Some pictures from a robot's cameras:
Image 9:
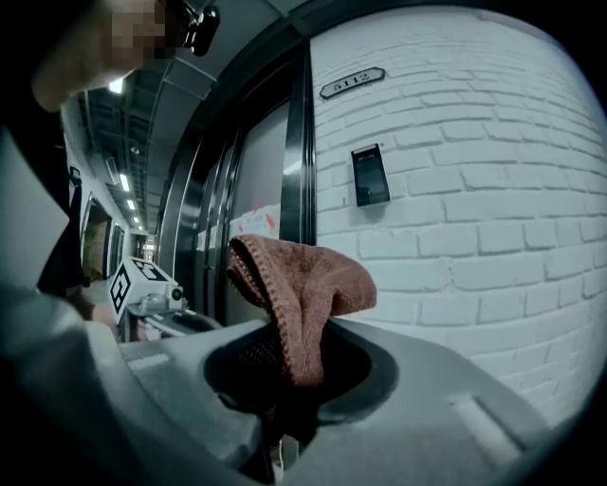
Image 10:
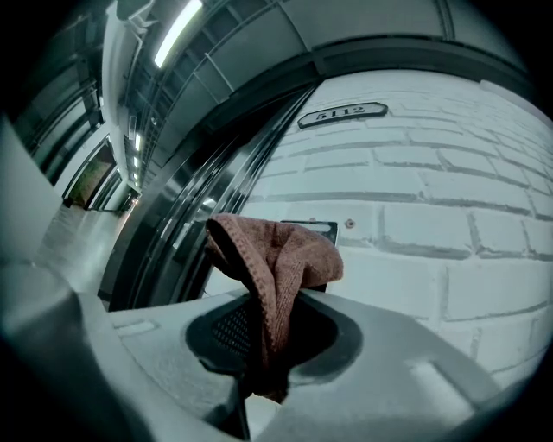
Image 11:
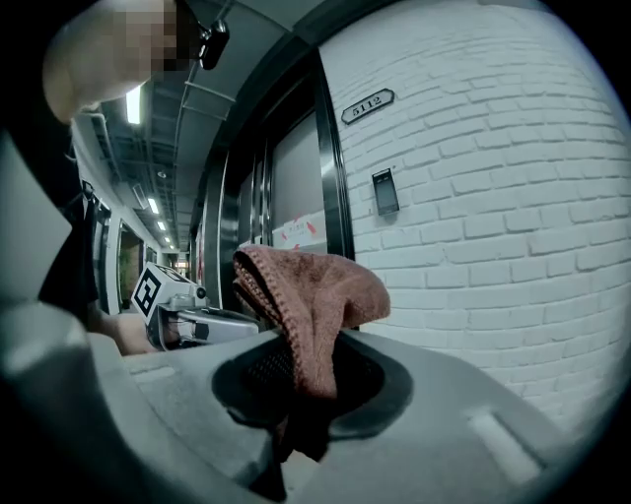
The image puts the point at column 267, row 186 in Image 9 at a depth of 0.812m.
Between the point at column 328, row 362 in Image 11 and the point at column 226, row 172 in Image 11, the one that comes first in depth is the point at column 328, row 362 in Image 11.
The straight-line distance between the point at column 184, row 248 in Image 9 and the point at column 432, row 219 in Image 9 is 2.224m.
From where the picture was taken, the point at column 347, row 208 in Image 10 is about 0.157m away.
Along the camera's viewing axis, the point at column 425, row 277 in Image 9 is 0.226m out.
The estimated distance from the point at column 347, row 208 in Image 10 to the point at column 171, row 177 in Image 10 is 2.286m.
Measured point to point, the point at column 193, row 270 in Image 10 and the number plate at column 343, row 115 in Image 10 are 0.502m apart.
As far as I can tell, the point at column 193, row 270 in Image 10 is 0.192m from the camera.
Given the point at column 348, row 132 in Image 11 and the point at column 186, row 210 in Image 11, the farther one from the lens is the point at column 186, row 210 in Image 11.
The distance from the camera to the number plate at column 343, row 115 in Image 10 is 0.278m.
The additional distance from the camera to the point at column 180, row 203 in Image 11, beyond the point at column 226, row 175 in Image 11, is 1.036m.
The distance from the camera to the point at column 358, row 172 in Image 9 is 0.304m.
